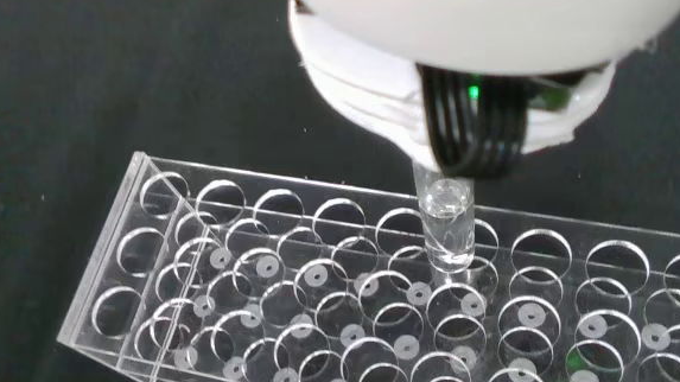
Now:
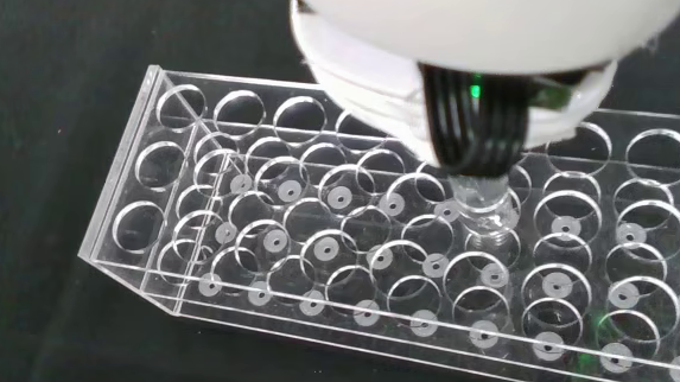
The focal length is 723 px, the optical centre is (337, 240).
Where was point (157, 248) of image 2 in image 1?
[133, 329]
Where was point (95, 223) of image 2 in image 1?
[75, 309]
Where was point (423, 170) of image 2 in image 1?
[396, 252]
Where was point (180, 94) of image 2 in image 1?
[165, 178]
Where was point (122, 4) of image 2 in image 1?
[110, 72]
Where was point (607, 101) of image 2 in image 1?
[571, 192]
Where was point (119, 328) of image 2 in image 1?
out of view
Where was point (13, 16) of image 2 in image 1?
[1, 78]
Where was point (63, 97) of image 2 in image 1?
[48, 163]
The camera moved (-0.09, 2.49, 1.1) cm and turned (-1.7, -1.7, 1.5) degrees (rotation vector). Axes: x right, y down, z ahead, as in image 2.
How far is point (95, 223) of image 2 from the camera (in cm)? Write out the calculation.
Match in image 1: (75, 309)
Lens distortion: small
With the camera's turn undone = (75, 309) rotated by (1.7, 1.7, -1.5) degrees = (101, 293)
Shift in y = 293 − 223 = 70 px
Pixels from centre = 293 − 240 = 53 px
Depth = (focal length × move down − pixels from centre × move ahead) / shift = (723 × 2.49 − 53 × 1.1) / 70 = (1800.27 − 58.3) / 70 = 1741.97 / 70 = 24.9 cm
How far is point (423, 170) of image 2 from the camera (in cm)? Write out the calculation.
Match in image 1: (396, 252)
Lens distortion: small
With the camera's turn undone = (396, 252) rotated by (1.7, 1.7, -1.5) degrees = (418, 229)
Shift in y = 229 − 170 = 59 px
Pixels from centre = 229 − 240 = -11 px
Depth = (focal length × move down − pixels from centre × move ahead) / shift = (723 × 2.49 − (-11) × 1.1) / 59 = (1800.27 − (-12.1)) / 59 = 1812.37 / 59 = 30.7 cm
